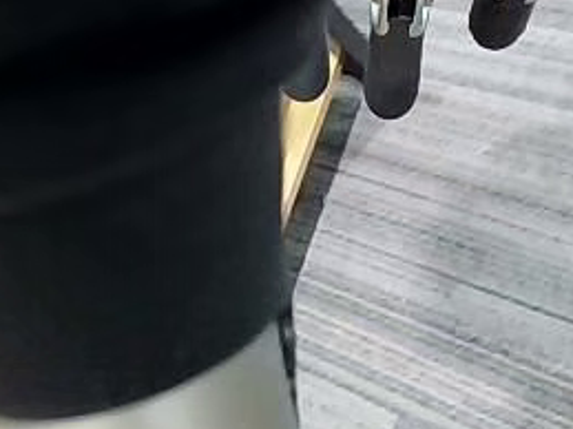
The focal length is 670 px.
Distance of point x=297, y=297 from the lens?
68.3 centimetres
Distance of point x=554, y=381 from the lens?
55.7 centimetres
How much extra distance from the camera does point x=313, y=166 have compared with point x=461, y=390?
10.6 centimetres
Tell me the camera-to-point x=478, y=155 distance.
61.4 centimetres
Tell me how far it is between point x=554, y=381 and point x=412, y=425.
13.0 centimetres
